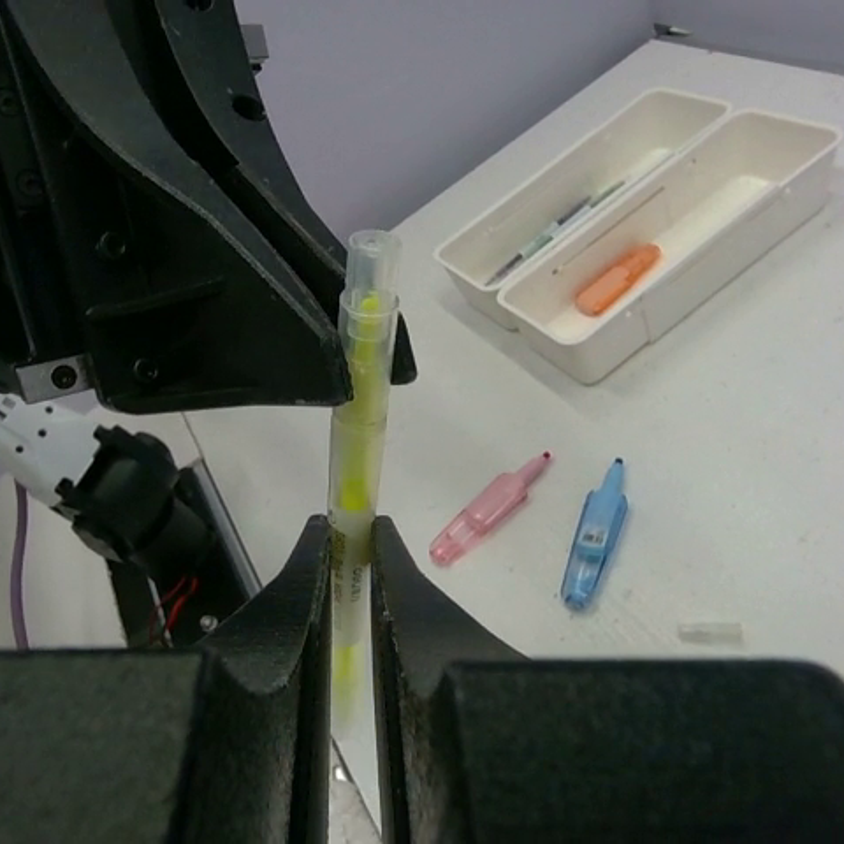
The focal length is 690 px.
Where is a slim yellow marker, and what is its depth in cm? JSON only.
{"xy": [368, 315], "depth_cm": 11.9}
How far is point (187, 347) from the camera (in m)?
0.15
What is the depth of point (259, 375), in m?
0.13
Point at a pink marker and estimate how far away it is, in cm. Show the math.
Position in the image: (509, 491)
Opposite edges: (437, 563), (547, 452)
Size in the image = sqrt((547 - 437)^2 + (563 - 452)^2) = 156 px
True size: about 11.6 cm
Distance from the camera = focal length * true size / size in the image = 690 * 11.6 / 156 = 51.3 cm
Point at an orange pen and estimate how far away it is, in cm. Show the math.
Position in the image: (614, 282)
Opposite edges: (580, 311), (658, 246)
Size in the image = sqrt((658 - 580)^2 + (311 - 246)^2) = 102 px
True size: about 8.9 cm
Distance from the camera = focal length * true size / size in the image = 690 * 8.9 / 102 = 60.2 cm
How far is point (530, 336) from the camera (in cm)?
55.7
